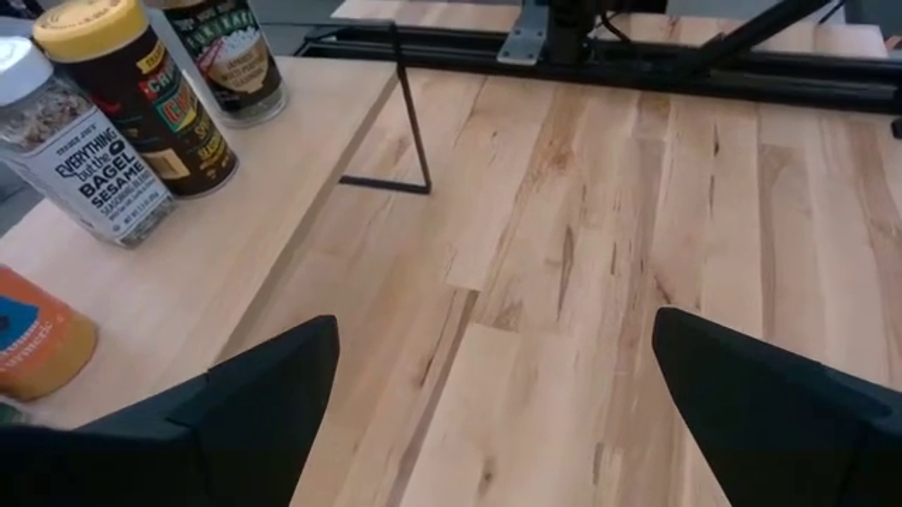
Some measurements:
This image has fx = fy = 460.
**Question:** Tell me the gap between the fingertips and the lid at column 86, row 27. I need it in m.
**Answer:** The fingertips are 0.243m from the lid at column 86, row 27.

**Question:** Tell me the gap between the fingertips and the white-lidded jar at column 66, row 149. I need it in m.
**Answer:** The fingertips are 0.242m from the white-lidded jar at column 66, row 149.

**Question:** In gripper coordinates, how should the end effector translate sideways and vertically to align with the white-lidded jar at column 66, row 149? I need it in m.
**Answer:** To center the white-lidded jar at column 66, row 149 on the tool axis, the gripper moves 0.202m to the left and 0.030m up.

